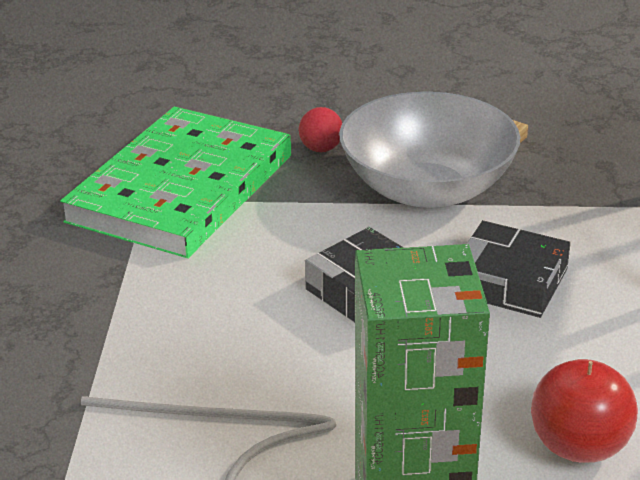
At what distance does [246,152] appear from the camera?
1.198 m

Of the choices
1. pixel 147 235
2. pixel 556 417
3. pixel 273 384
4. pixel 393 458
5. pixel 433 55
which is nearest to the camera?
pixel 393 458

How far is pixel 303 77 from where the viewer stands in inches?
53.91

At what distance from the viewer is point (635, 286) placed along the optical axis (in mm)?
1058

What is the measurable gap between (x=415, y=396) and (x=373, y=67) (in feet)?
2.263

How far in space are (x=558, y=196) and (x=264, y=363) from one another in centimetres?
34.6

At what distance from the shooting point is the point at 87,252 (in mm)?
1109

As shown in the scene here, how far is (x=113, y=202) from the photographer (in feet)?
3.710

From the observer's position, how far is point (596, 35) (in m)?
1.442

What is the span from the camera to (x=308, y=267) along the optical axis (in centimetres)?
104.3

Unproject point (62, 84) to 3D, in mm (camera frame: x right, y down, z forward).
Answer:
(-272, -164, 1364)

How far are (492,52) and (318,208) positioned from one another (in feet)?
1.185

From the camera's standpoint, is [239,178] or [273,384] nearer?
[273,384]

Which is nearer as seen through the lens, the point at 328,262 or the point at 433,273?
the point at 433,273

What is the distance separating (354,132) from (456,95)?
0.107 meters

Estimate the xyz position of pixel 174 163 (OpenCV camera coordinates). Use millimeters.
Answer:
(-133, -70, 1184)

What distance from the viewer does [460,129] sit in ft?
4.000
